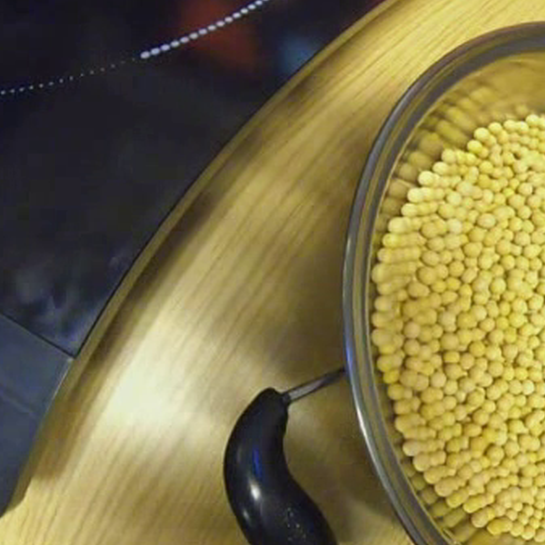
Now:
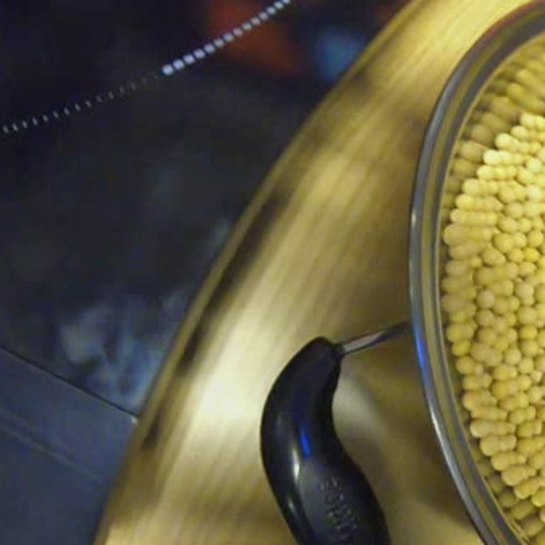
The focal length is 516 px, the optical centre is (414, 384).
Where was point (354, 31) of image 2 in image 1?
[315, 36]
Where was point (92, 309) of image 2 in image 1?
[45, 258]
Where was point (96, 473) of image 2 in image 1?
[28, 407]
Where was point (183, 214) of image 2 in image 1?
[139, 180]
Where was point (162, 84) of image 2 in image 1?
[138, 66]
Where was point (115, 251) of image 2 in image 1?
[74, 208]
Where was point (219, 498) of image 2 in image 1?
[137, 455]
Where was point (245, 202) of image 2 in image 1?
[193, 175]
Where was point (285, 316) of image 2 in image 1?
[215, 287]
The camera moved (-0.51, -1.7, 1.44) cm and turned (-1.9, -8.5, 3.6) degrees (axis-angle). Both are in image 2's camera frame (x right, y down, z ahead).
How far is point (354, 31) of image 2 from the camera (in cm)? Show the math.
Same point in image 1: (315, 36)
Lens distortion: too large to triangulate
Depth by eye ≈ 12.9 cm
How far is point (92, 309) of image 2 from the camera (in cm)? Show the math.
Same point in image 1: (45, 258)
Lens distortion: too large to triangulate
Depth by eye ≈ 11.7 cm
